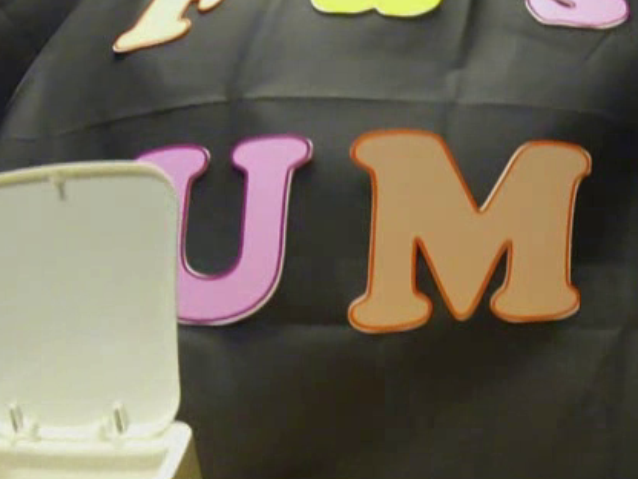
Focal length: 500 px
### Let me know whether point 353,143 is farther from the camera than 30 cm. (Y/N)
Y

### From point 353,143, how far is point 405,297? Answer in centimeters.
Roughly 25.7 cm.

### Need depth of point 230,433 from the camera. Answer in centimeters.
I'd say 65.2 cm.

